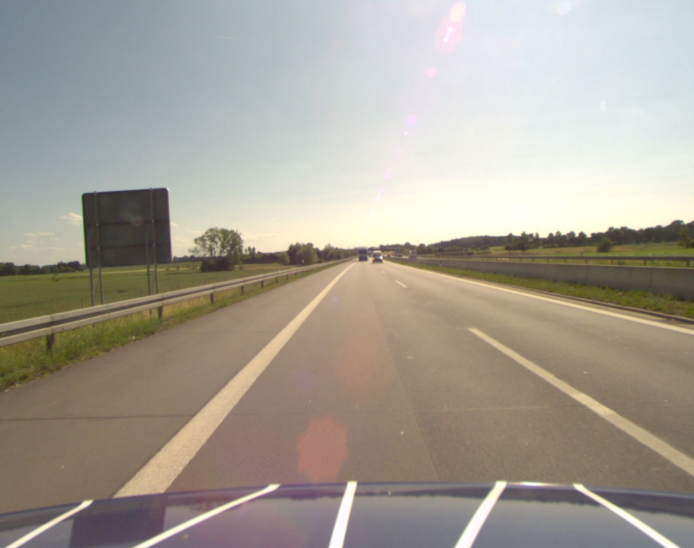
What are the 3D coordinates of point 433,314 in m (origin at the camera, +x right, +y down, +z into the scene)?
(2.32, 1.08, 11.92)

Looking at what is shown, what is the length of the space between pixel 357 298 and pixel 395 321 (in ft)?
20.1

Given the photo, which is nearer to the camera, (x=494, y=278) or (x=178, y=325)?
(x=178, y=325)

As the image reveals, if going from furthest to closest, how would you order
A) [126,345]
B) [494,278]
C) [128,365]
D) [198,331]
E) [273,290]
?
1. [494,278]
2. [273,290]
3. [198,331]
4. [126,345]
5. [128,365]

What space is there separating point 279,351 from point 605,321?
291 inches

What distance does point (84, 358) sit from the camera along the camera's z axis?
24.2 ft

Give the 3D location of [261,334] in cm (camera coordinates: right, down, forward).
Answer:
(-189, 132, 971)

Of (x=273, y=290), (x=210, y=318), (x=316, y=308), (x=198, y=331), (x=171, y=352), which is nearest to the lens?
(x=171, y=352)

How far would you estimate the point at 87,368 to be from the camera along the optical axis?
23.9 ft

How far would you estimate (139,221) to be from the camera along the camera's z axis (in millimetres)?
14008

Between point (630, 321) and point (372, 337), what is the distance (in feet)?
19.3

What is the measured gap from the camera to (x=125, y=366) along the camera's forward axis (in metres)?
7.19

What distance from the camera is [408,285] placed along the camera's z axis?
22507 mm

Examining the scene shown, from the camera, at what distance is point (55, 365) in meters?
7.55

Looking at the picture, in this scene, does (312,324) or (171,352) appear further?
(312,324)

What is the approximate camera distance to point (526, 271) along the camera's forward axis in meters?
21.8

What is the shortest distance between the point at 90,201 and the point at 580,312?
1488cm

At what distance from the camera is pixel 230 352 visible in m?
7.96

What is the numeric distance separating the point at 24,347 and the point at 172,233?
7905 millimetres

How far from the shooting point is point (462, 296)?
635 inches

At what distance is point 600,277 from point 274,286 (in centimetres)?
1628

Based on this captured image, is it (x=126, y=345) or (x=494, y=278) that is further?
(x=494, y=278)

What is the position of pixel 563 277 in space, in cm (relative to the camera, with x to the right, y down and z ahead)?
(875, 13, 1777)
